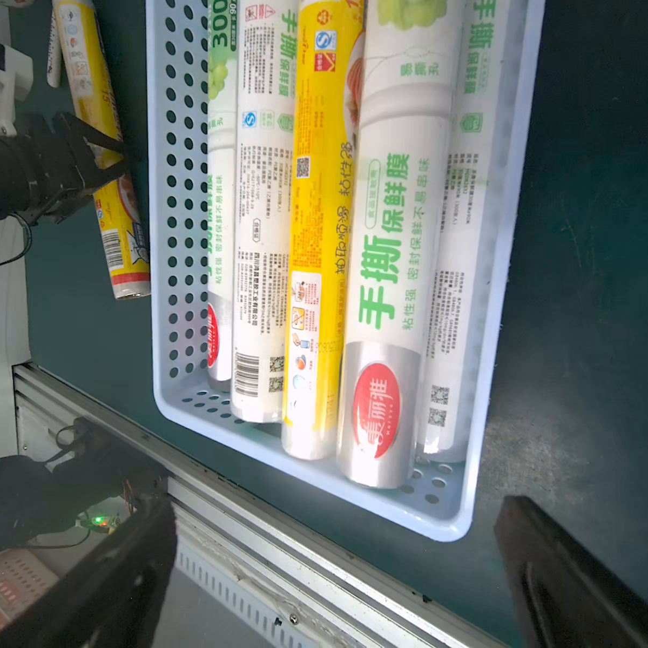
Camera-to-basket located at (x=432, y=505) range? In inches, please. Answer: 8.1in
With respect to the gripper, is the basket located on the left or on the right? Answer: right
